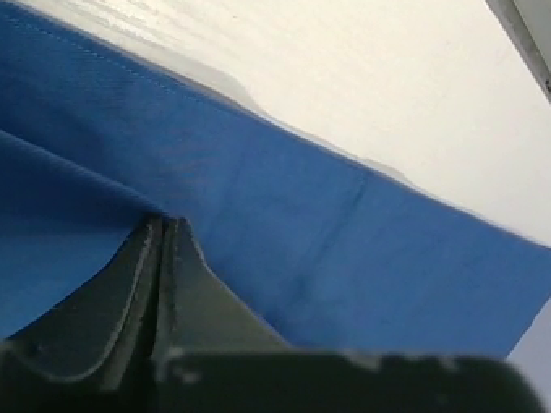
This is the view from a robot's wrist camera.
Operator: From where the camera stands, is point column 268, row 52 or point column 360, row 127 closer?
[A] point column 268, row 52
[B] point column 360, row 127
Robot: [A] point column 268, row 52
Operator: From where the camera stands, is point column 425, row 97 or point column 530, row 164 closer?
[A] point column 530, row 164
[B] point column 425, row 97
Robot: [B] point column 425, row 97
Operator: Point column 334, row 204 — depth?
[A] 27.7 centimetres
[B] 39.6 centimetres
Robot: [A] 27.7 centimetres
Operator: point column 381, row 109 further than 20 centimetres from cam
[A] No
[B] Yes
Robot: [B] Yes
